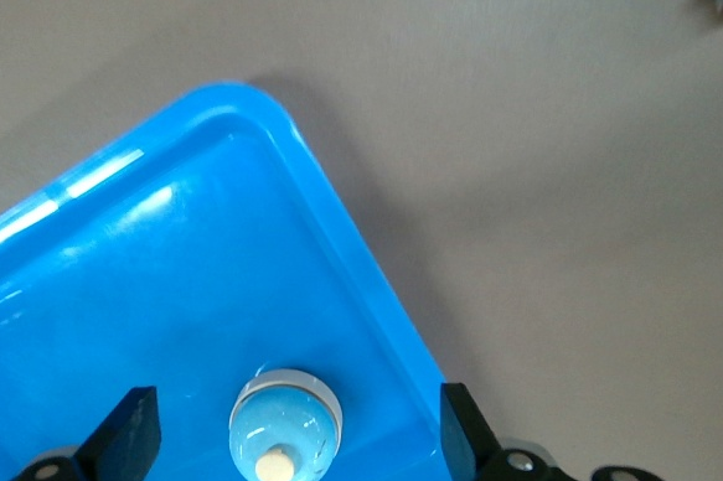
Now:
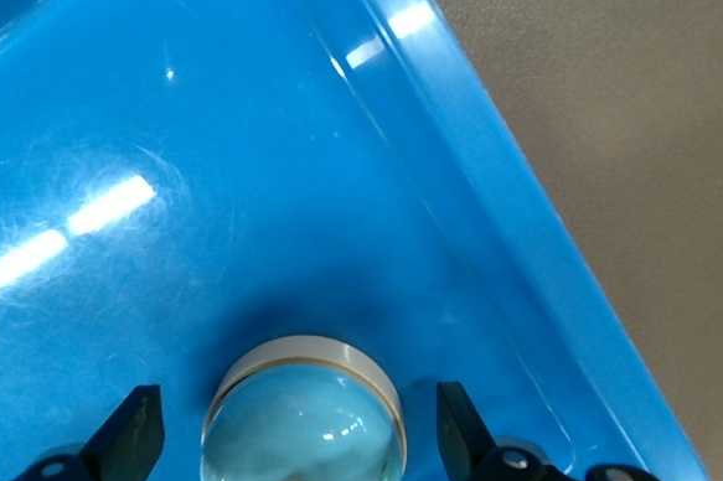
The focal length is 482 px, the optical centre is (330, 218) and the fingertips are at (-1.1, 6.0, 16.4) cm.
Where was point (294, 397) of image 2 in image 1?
[280, 404]
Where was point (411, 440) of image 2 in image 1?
[345, 430]
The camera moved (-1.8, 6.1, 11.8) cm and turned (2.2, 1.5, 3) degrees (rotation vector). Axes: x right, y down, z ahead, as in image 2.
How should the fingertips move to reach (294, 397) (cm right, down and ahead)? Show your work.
Match in image 1: (280, 404)
Lens distortion: small
Corrected for the turn = (280, 404) rotated by (-2.2, -1.5, -3) degrees = (277, 429)
Shift in y = 429 − 397 = 32 px
Pixels from centre = 429 − 218 = 211 px
Depth = (focal length × move down − pixels from centre × move ahead) ÷ shift = (482 × 6.1 − 211 × 11.8) ÷ 32 = (2940.2 − 2489.8) ÷ 32 = 450.4 ÷ 32 = 14.1 cm
Right of the camera = (x − centre x) × depth ÷ focal length = (294 − 330) × 14.1 ÷ 482 = -1.1 cm
Down from the camera = (y − centre y) × depth ÷ focal length = (397 − 218) × 14.1 ÷ 482 = 5.2 cm
Offset = (right, down, depth) − fingertips = (-1.1, 5.2, 14.1) − (-1.1, 6.0, 16.4) = (0.0, -0.8, -2.3) cm
Between the fingers? yes
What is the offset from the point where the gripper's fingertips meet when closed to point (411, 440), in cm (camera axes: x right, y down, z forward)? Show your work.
Match in image 1: (345, 430)
Lens distortion: small
Corrected for the turn = (345, 430) rotated by (-2.2, -1.5, -3) degrees = (344, 452)
Shift in x = 344 − 411 = -67 px
Pixels from centre = 344 − 330 = 14 px
Depth = (focal length × move right − pixels from centre × move ahead) ÷ shift = (482 × (-1.8) − 14 × 11.8) ÷ (-67) = (-867.6 − 165.2) ÷ (-67) = -1032.8 ÷ (-67) = 15.4 cm
Right of the camera = (x − centre x) × depth ÷ focal length = (411 − 330) × 15.4 ÷ 482 = 2.6 cm
Down from the camera = (y − centre y) × depth ÷ focal length = (440 − 218) × 15.4 ÷ 482 = 7.1 cm
Offset = (right, down, depth) − fingertips = (2.6, 7.1, 15.4) − (-1.1, 6.0, 16.4) = (3.7, 1.1, -1.0) cm
Between the fingers? maybe
